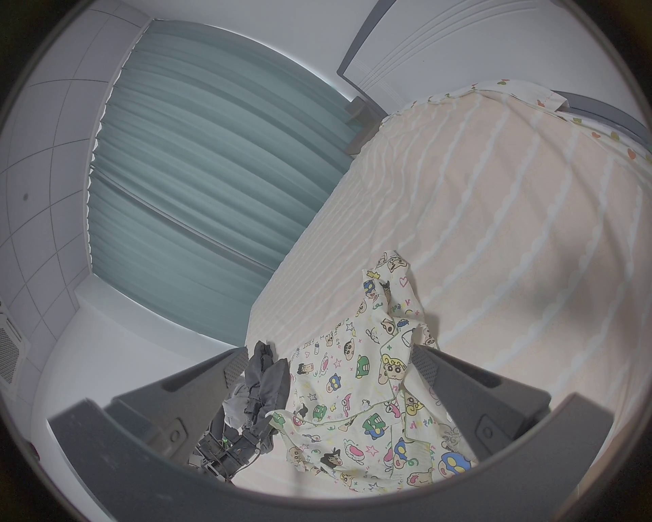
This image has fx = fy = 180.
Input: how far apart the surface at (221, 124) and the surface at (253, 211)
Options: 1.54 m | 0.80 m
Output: 0.80 m
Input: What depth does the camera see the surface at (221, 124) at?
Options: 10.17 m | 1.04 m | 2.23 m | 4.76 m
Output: 1.04 m
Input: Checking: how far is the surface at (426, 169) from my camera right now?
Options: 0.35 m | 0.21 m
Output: 0.35 m
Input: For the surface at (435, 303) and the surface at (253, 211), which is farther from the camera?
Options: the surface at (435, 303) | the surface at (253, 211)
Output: the surface at (253, 211)
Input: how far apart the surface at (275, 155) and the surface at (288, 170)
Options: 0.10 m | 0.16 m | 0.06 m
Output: 0.16 m
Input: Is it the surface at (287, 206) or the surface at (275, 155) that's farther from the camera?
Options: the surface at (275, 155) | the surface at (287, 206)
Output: the surface at (287, 206)
